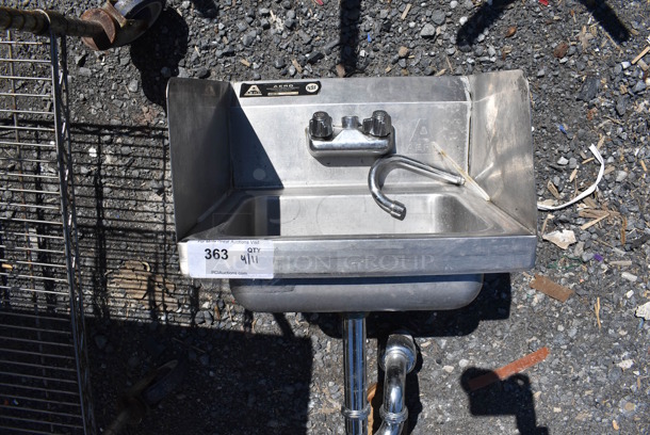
* **estimated depth of pixel (374, 145) (m):** 0.932
* **the sink basin depth estimate (m):** 0.960
* **est. distance the lot number tag seen at (230, 259) to the faucet seen at (403, 164) (m):** 0.290
* **foreground pick, pixel (177, 358) vs the lot number tag:** lot number tag
* **camera range to the faucet seen at (403, 164) (m):** 0.959
